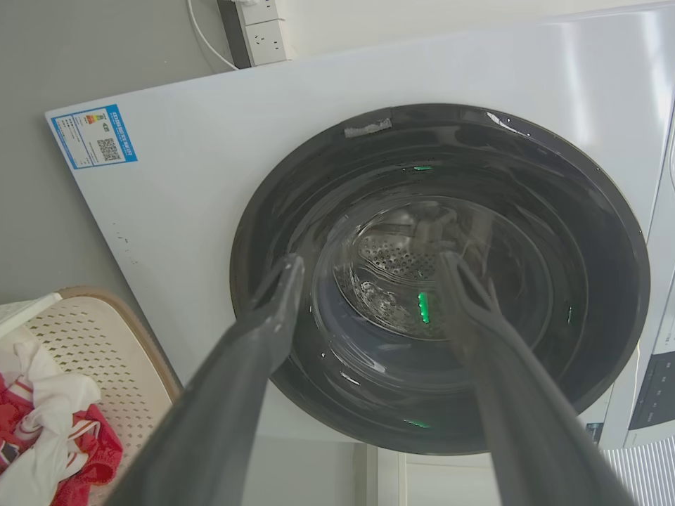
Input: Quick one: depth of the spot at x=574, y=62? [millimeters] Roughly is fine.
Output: I'd estimate 292 mm.
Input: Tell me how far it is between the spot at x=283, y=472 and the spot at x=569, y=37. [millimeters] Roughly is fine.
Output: The distance is about 1133 mm.
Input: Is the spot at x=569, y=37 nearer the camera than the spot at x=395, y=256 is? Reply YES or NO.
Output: YES.
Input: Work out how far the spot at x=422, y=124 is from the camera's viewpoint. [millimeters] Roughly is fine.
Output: I'd say 329 mm.
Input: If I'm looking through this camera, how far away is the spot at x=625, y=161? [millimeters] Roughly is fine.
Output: Estimated at 317 mm.
